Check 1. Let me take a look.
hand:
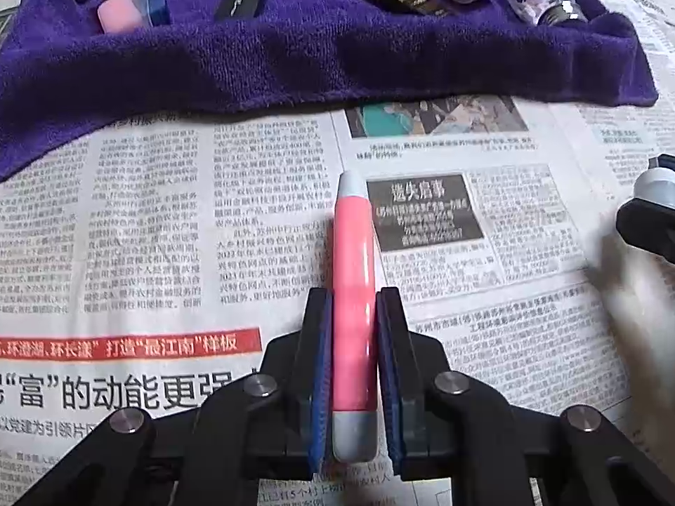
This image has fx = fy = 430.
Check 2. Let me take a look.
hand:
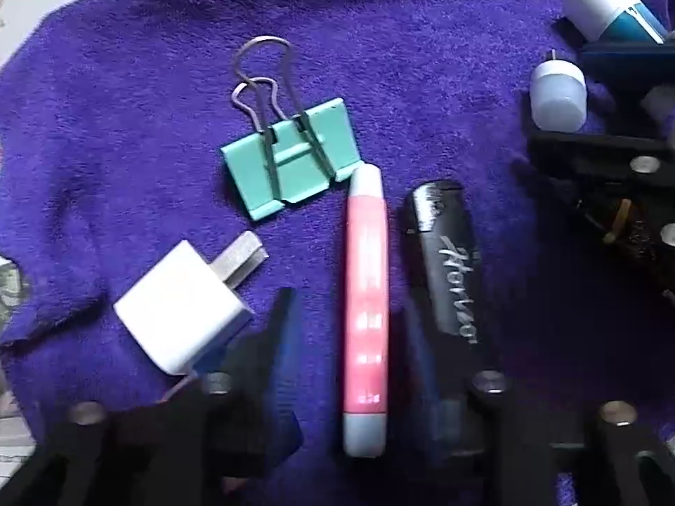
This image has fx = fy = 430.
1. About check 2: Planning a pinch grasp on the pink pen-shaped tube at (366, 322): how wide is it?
About 1.3 cm.
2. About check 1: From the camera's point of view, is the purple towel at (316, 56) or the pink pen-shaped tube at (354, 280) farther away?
The purple towel.
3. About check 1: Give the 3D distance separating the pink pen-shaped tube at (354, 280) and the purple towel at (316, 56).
About 9.3 cm.
